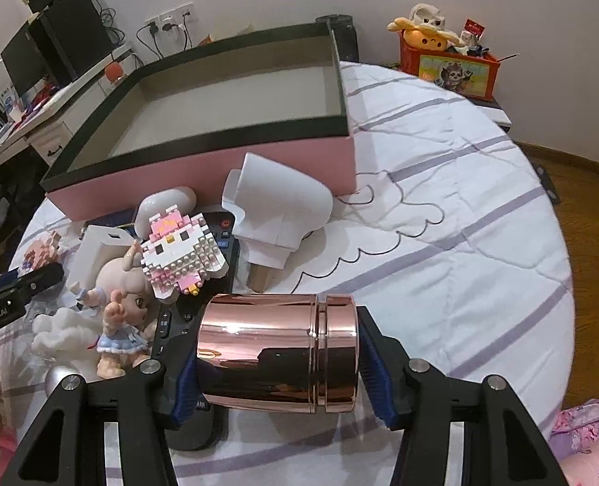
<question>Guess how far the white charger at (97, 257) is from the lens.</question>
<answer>142 millimetres</answer>
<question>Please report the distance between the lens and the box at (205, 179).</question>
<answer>178 millimetres</answer>
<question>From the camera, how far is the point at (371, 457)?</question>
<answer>99 millimetres</answer>
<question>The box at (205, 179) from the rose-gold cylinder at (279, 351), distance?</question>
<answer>133 millimetres</answer>
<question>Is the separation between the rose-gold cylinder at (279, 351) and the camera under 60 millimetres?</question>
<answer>no</answer>
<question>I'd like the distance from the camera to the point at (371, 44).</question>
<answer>867 millimetres</answer>
